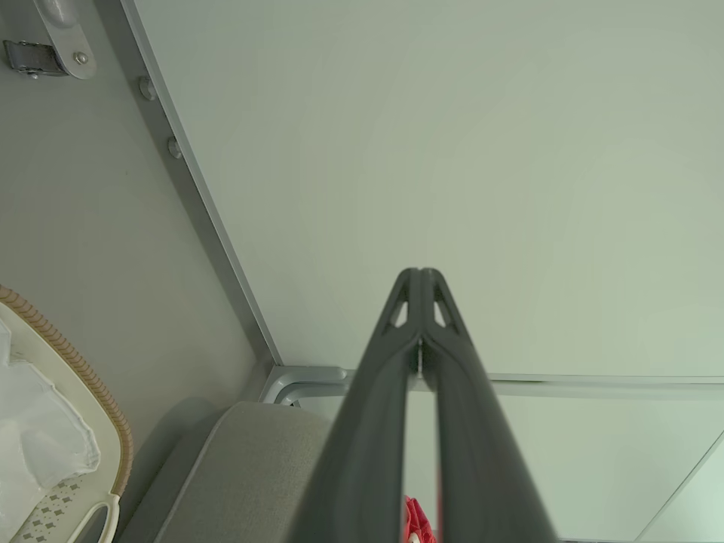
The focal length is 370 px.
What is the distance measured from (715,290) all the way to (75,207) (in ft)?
3.36

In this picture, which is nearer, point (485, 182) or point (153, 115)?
point (485, 182)

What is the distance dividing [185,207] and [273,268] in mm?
202

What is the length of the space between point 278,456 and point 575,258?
0.59 m

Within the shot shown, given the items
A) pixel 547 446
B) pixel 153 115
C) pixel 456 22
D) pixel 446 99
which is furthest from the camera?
pixel 547 446

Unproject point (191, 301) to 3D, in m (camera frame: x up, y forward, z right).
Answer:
(-0.057, 0.773, -0.333)

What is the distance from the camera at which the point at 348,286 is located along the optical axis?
0.77m

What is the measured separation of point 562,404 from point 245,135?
85.1 centimetres

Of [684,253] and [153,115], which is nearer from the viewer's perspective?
[684,253]

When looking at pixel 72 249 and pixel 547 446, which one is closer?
pixel 72 249

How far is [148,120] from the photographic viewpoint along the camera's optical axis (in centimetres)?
65.8

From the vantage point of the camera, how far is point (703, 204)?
0.48 metres

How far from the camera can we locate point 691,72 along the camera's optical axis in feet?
1.29

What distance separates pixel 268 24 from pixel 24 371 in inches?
19.37

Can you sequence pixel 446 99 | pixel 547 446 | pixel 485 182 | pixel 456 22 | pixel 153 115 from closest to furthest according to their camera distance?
pixel 456 22
pixel 446 99
pixel 485 182
pixel 153 115
pixel 547 446

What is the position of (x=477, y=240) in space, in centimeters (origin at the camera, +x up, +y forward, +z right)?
(5.6, 63.4, 20.7)

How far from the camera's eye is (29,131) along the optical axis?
481 mm

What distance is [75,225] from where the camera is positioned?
54.5 centimetres

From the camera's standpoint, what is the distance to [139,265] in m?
0.65

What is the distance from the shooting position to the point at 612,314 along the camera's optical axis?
650 mm

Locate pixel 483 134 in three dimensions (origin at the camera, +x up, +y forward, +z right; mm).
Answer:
(205, 519, 181)

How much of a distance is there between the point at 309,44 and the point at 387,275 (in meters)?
0.41

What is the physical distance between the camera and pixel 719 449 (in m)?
0.78
